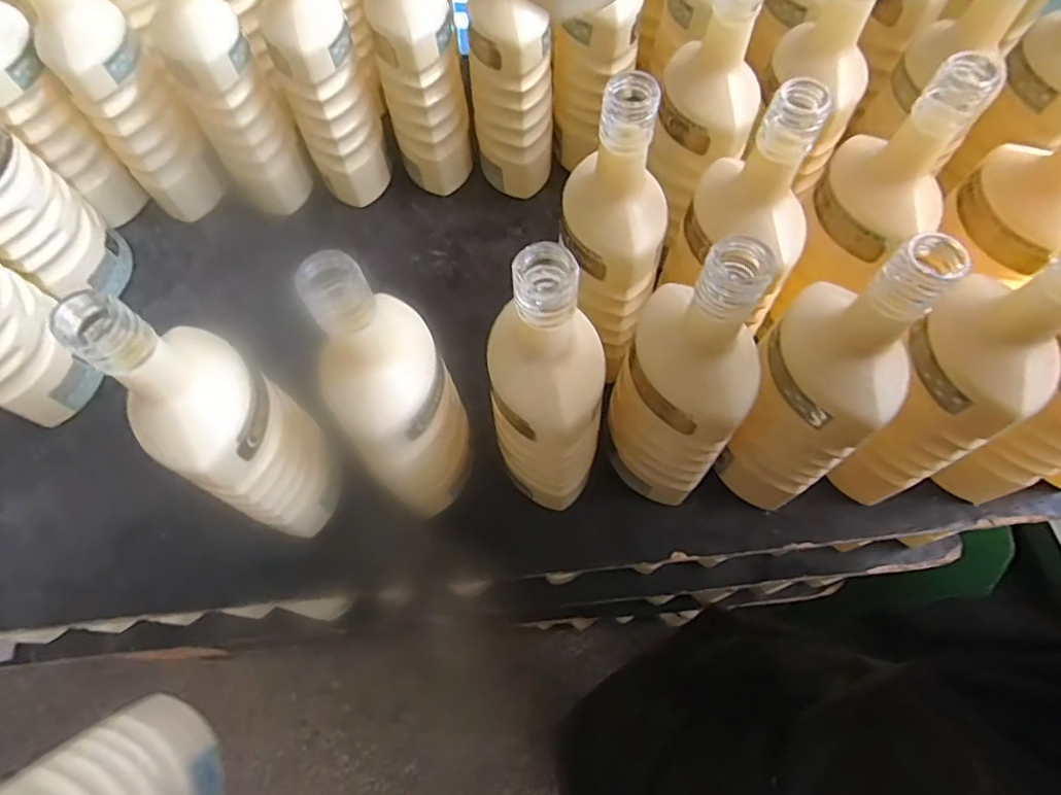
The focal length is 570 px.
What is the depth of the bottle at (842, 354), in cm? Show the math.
Opposite edges: (913, 236), (776, 510)
Physical span ≈ 19.7 cm
Span in the image = sqrt((913 - 776)^2 + (510 - 236)^2) = 306 px
Distance from the camera = focal length * physical span / span in the image = 570 * 19.7 / 306 = 36.7 cm
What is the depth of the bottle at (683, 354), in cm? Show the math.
Opposite edges: (744, 236), (650, 500)
Physical span ≈ 17.4 cm
Span in the image = sqrt((744 - 650)^2 + (500 - 236)^2) = 280 px
Distance from the camera = focal length * physical span / span in the image = 570 * 17.4 / 280 = 35.4 cm
